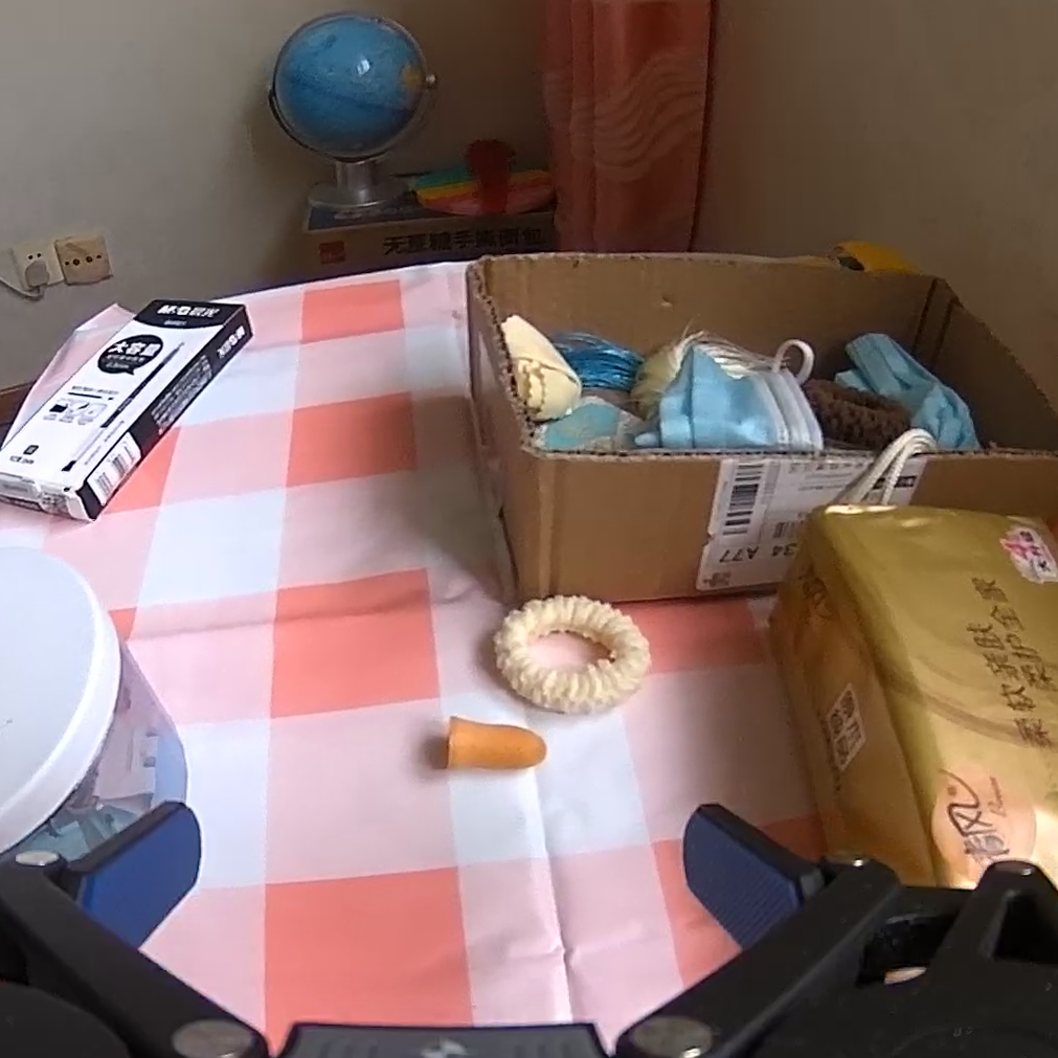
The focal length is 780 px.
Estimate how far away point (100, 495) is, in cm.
31.7
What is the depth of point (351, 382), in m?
0.36
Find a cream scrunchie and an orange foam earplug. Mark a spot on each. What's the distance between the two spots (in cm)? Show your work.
Cream scrunchie: at (570, 653), depth ≈ 25.3 cm
Orange foam earplug: at (487, 746), depth ≈ 22.3 cm
Difference across the image ≈ 3.9 cm
Depth difference = 25.3 - 22.3 = 3.0 cm
Distance = sqrt(difference across the image^2 + depth difference^2) = sqrt(3.9^2 + 3.0^2) = 4.9 cm
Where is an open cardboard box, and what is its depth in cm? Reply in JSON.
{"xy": [764, 510], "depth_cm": 22.9}
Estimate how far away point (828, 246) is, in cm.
54.9
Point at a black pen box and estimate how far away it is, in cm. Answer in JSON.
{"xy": [122, 406], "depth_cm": 33.7}
